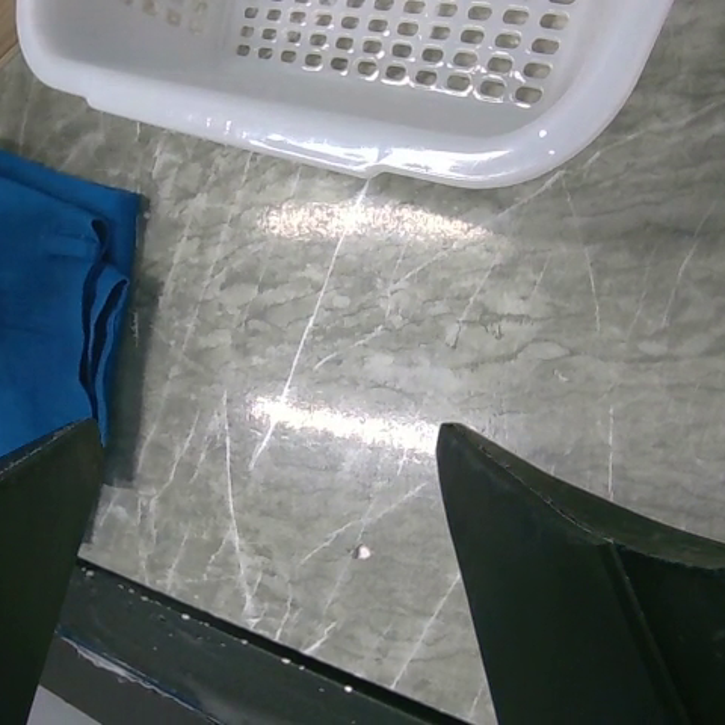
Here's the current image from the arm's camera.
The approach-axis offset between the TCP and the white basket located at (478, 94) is 6.9 inches.
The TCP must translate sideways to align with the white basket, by 3.5 inches right.
